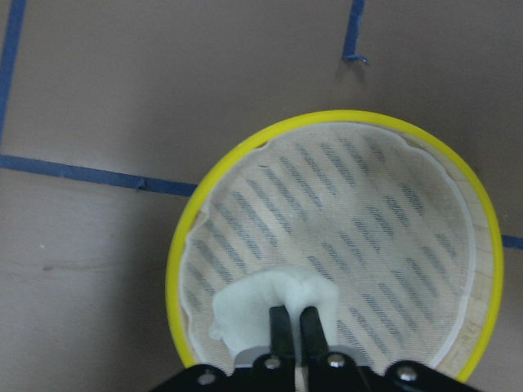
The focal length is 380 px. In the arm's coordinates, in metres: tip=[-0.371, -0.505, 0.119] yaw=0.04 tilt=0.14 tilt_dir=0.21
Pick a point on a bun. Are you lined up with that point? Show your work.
Bun: at (244, 314)
Where the gripper would land: (264, 274)
Offset right in the image ≈ -0.019 m
Offset up in the image ≈ 0.003 m
Image right, in the arm's axes = (cos(yaw), sin(yaw)) = (cos(0.04), sin(0.04)) = (0.999, 0.040)
Image up, in the arm's axes = (-sin(yaw), cos(yaw)) = (-0.040, 0.999)
Move = offset right · image right + offset up · image up = -0.019 · (0.999, 0.040) + 0.003 · (-0.040, 0.999) = (-0.019, 0.002) m
New position = tip + move = (-0.371, -0.505) + (-0.019, 0.002) = (-0.390, -0.503) m
Length of the move = √((-0.019)² + 0.002²) = 0.019 m
Lined up (within 0.02 m)? 0.019 < 0.02, so yes
